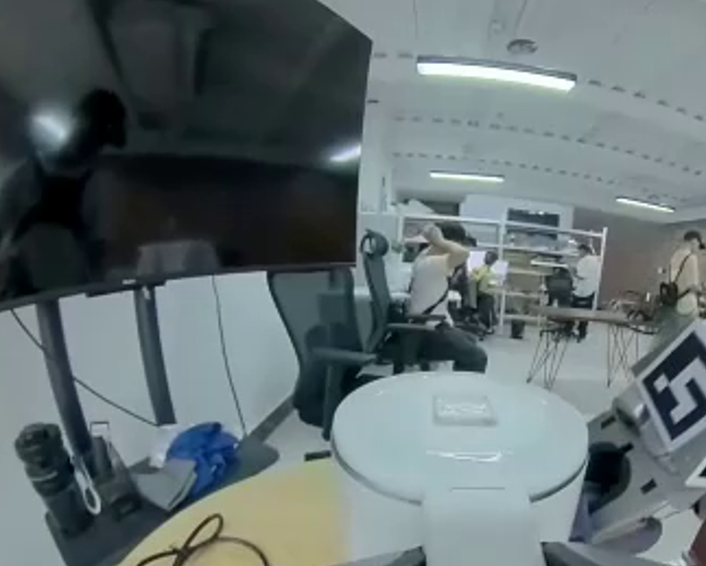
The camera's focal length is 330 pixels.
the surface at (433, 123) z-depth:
4.20 meters.
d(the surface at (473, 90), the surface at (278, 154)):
3.35 meters.
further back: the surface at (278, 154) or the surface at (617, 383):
The surface at (617, 383).
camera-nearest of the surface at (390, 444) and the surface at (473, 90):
The surface at (390, 444).
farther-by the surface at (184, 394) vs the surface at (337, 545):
1.02 meters.
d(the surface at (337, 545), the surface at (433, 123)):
4.65 meters.
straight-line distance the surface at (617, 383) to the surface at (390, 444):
3.40 meters.
